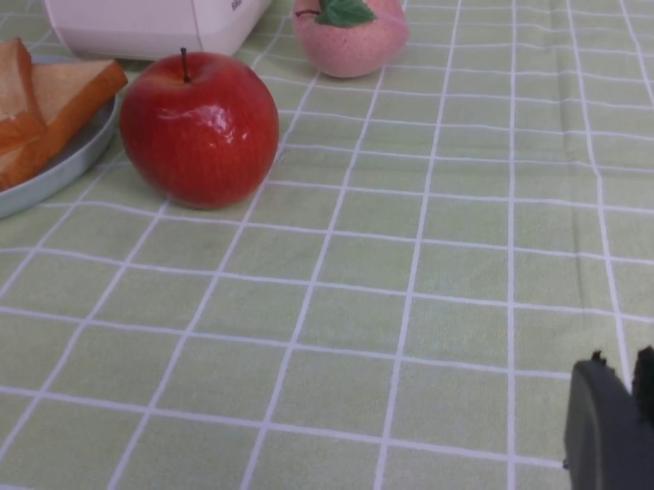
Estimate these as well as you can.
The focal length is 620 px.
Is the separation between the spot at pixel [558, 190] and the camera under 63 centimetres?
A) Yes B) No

A)

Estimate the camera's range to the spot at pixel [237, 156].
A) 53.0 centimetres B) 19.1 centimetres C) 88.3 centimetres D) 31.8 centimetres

D)

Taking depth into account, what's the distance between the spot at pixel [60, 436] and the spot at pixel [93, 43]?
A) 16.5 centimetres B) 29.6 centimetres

B)

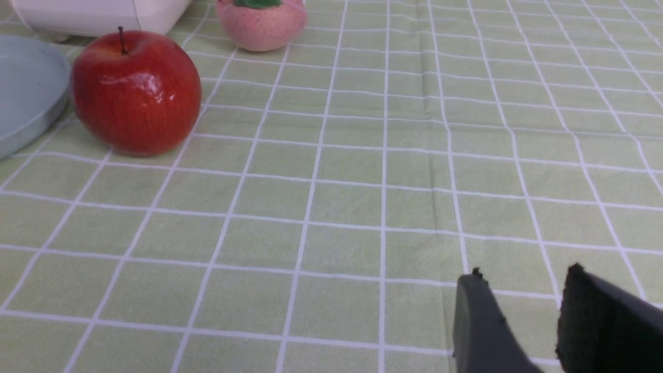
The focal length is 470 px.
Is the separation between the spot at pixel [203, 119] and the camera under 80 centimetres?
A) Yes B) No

A)

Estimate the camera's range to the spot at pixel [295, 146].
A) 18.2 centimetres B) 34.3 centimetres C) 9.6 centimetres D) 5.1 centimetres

B)

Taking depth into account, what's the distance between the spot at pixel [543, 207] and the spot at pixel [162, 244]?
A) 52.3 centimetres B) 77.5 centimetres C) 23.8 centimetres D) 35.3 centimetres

C)

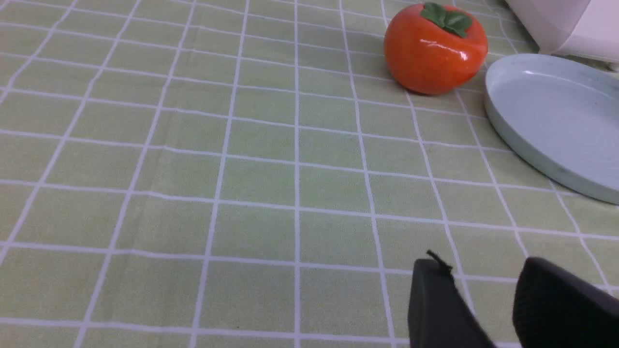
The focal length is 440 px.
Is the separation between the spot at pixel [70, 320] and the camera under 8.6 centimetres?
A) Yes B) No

B)

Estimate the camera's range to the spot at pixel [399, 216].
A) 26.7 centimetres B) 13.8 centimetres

A)

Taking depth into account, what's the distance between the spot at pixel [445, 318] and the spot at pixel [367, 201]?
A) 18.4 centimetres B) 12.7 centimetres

A)

